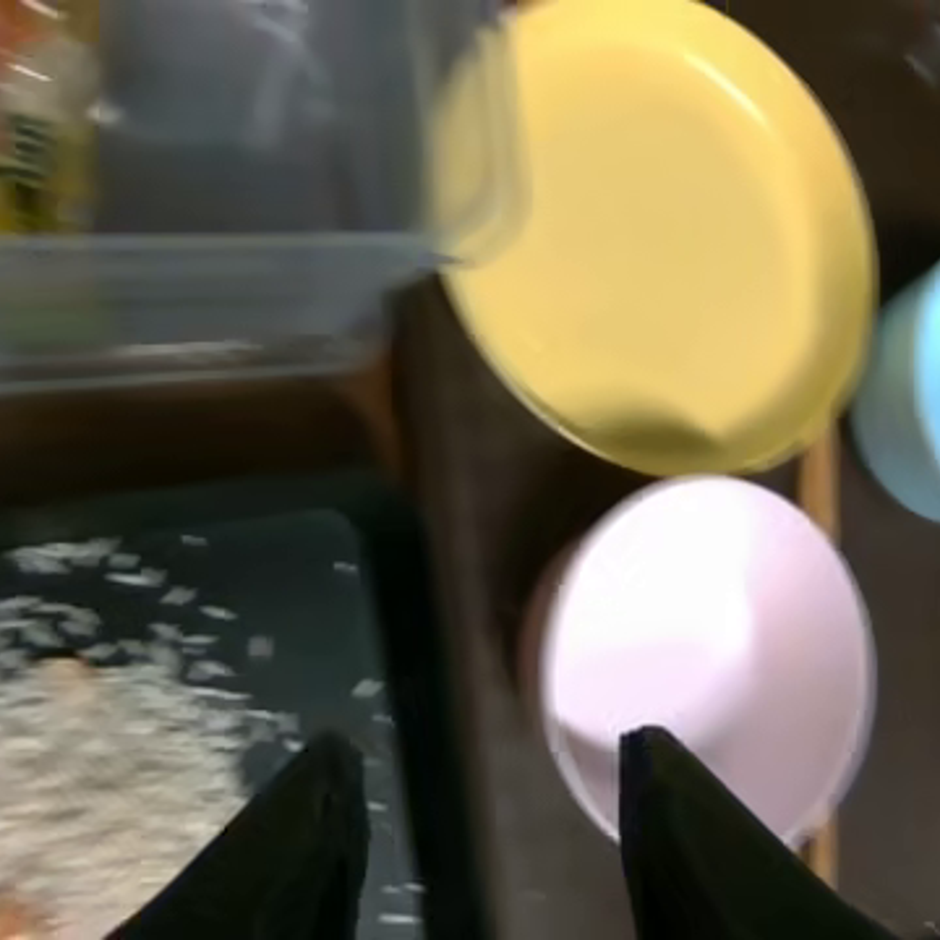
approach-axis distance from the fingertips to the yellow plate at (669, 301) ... 25 centimeters
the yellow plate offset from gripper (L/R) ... 7 centimeters to the right
